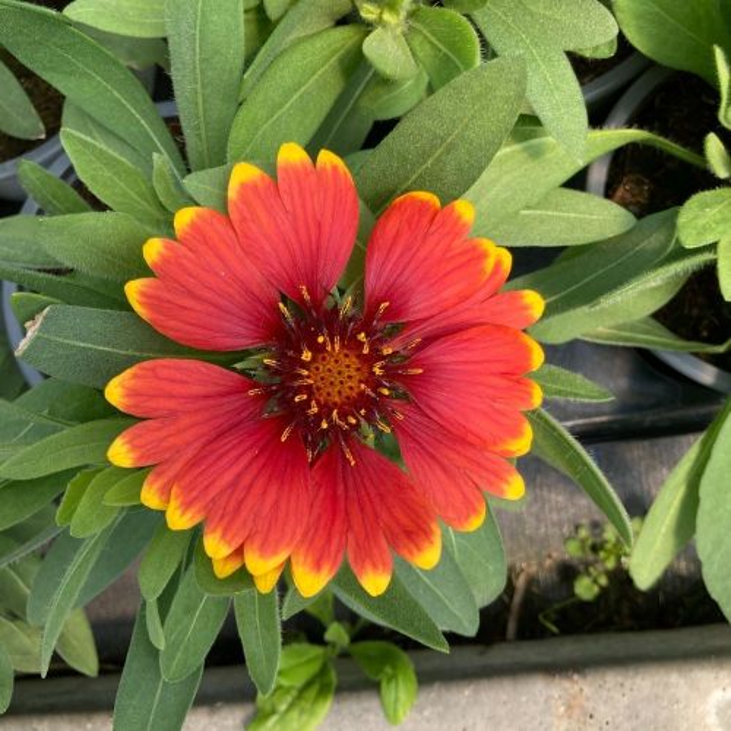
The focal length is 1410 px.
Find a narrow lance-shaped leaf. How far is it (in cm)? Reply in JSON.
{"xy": [446, 136], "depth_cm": 25.2}
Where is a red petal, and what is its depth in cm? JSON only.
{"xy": [297, 220], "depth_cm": 24.0}
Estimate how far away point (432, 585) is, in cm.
30.0
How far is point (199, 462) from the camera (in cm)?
23.7
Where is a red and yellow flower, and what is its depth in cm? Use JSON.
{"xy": [329, 376], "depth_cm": 26.0}
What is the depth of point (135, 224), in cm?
25.1
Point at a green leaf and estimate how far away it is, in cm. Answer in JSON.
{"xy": [546, 170], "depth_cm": 28.4}
